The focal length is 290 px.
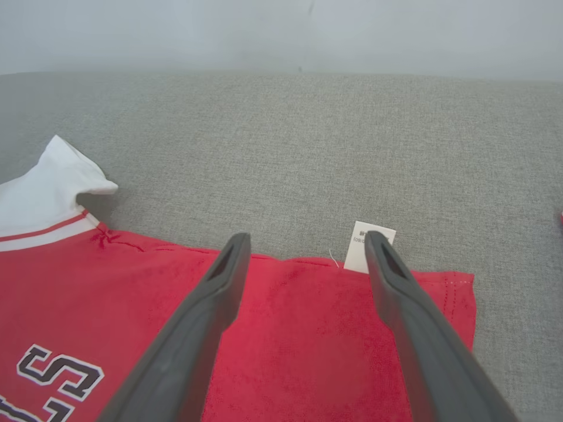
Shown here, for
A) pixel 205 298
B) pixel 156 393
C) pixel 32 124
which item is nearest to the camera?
pixel 156 393

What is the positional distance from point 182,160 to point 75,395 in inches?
7.45

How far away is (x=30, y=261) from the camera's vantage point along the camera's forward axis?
24.3 cm

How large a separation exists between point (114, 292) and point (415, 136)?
266 mm

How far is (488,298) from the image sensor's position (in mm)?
163

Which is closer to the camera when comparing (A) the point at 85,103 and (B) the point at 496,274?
(B) the point at 496,274

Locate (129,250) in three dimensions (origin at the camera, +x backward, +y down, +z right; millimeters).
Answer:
(-228, 30, -114)

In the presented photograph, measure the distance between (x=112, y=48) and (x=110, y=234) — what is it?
1.459 feet

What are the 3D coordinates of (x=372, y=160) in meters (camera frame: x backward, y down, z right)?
(-0.233, -0.042, 0.075)

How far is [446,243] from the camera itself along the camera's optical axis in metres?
0.185

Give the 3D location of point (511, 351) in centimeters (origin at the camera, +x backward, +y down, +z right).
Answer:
(-14.6, 8.3, 13.5)

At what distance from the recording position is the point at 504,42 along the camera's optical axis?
0.350m

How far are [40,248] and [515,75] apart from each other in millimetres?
579

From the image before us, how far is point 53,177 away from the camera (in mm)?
281

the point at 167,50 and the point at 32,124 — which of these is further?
the point at 167,50

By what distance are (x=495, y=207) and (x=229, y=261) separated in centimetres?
19.9

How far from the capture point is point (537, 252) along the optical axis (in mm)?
170

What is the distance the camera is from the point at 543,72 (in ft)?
1.177

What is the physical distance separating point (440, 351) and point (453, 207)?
17.0cm

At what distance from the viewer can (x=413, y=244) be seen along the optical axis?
7.45 inches

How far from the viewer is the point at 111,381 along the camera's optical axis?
18.6 centimetres

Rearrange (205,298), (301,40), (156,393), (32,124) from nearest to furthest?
(156,393)
(205,298)
(32,124)
(301,40)

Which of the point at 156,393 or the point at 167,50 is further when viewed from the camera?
the point at 167,50
